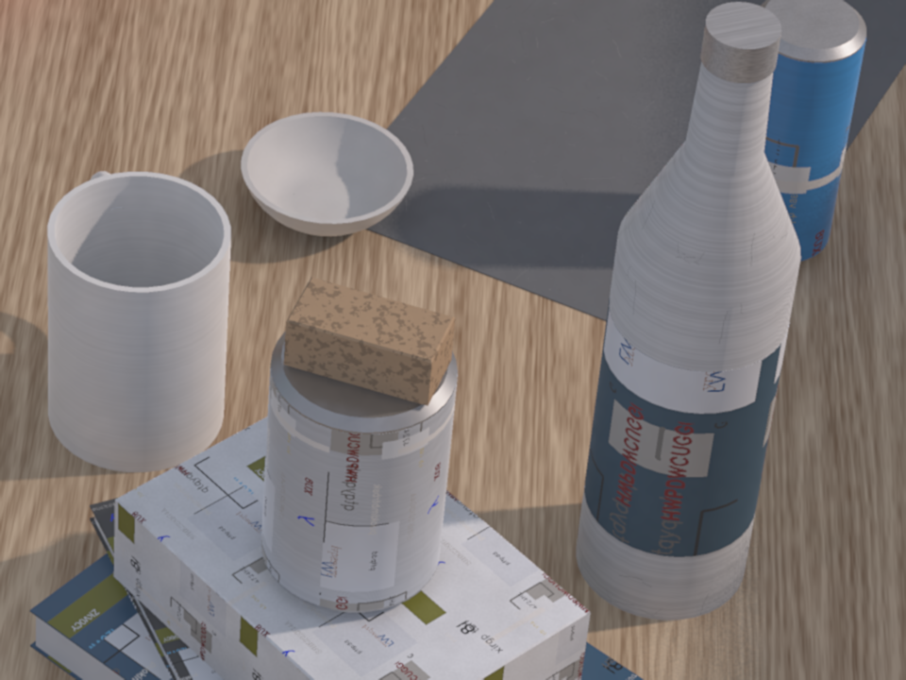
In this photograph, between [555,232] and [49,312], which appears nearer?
[49,312]

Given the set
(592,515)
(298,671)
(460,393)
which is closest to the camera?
(298,671)

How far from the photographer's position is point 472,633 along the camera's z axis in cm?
151.7

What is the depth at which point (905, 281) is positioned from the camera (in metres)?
1.817

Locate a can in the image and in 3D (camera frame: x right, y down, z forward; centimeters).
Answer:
(353, 488), at (-3.9, 5.8, 146.7)

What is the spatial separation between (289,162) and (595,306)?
0.172 meters

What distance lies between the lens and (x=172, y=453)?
5.518 ft

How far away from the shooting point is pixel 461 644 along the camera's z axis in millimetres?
1512

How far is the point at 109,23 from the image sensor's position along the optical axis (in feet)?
6.305

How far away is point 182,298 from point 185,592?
144 mm

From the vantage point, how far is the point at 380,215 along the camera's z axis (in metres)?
1.790

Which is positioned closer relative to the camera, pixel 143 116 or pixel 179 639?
pixel 179 639

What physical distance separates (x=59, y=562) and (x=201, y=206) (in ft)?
0.559

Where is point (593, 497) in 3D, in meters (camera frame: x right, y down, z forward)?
(0.061, 0.068, 1.622)

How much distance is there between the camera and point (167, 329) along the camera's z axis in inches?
64.10

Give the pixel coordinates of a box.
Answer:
[369,341]

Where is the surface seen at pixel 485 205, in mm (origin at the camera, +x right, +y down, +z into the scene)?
(16, -66, 1836)

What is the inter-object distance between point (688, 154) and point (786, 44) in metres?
0.244

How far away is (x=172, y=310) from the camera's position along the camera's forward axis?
5.320 feet
